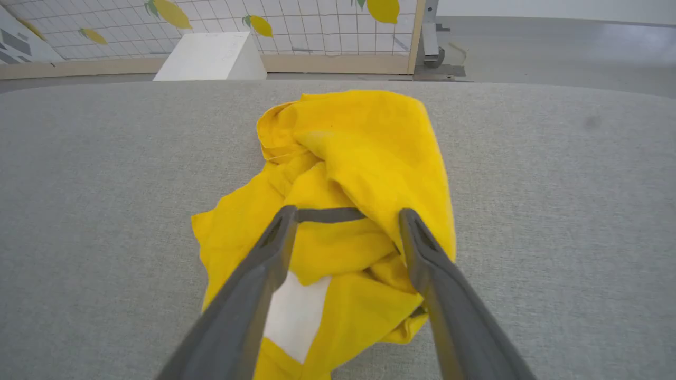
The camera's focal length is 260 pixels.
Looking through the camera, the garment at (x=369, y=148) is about 5.9 inches away.
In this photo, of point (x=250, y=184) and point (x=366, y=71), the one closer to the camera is point (x=250, y=184).
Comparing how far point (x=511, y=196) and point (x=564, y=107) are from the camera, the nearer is point (x=511, y=196).
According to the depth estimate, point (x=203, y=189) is 8.7 inches from the camera.
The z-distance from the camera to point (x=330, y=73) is 31.7 inches.
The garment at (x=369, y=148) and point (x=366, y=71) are 28.3 inches apart.
